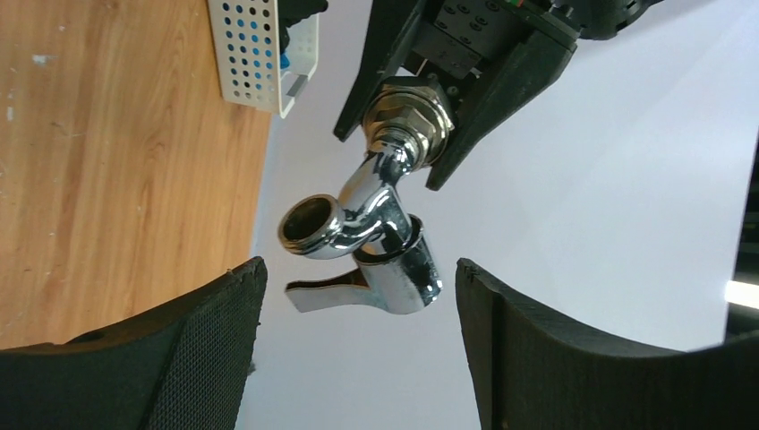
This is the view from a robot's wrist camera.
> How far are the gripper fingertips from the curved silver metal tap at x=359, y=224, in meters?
0.028 m.
